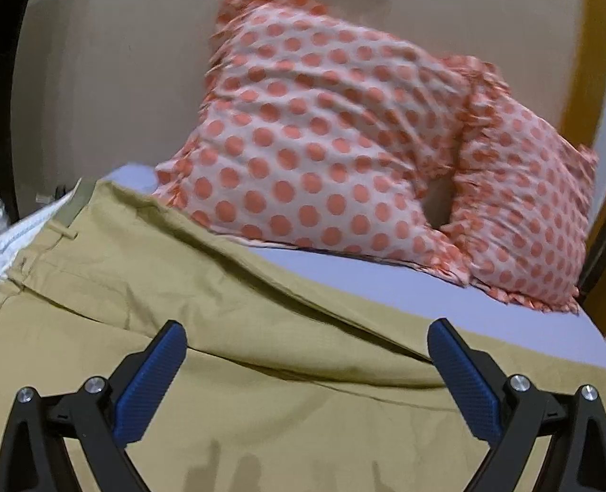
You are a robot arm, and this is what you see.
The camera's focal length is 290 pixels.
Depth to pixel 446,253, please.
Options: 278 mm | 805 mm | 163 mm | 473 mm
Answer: 473 mm
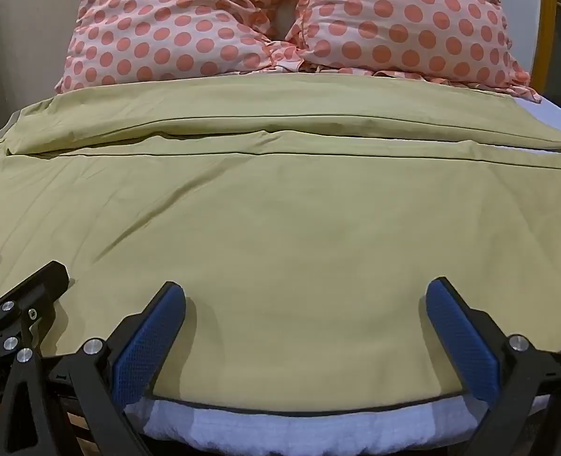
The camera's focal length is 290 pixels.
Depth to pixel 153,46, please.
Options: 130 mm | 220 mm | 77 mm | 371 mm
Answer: 371 mm
